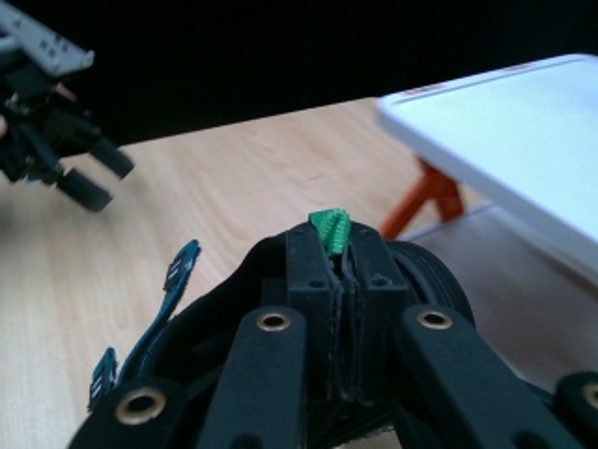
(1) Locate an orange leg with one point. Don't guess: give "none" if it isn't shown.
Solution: column 425, row 191
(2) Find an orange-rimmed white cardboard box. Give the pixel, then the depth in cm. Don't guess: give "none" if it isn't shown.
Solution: none
